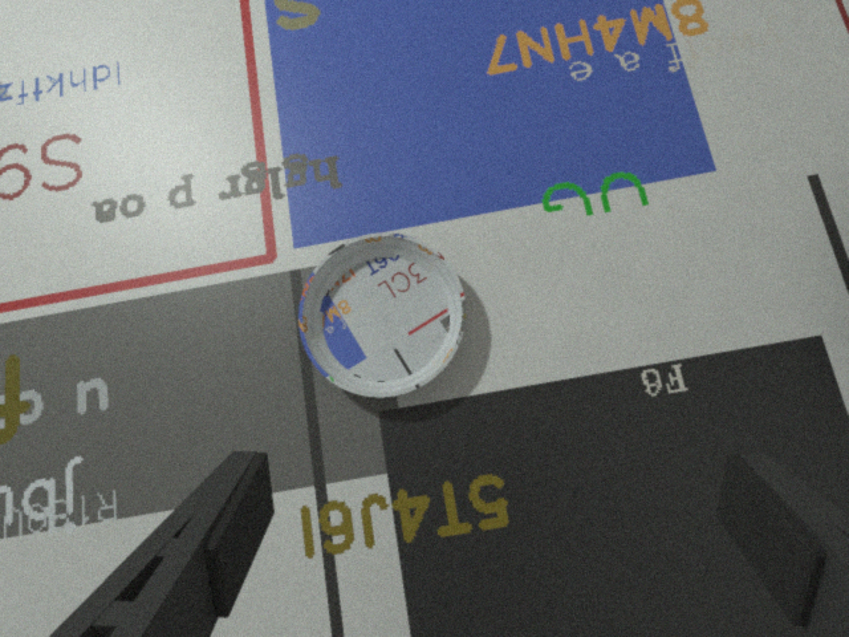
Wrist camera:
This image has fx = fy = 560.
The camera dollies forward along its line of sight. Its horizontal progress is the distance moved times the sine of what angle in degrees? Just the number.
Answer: 13
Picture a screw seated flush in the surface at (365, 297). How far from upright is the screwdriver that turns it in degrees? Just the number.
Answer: 0
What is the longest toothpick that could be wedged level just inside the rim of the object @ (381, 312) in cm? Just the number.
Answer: 5
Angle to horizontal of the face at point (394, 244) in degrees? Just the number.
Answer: 59
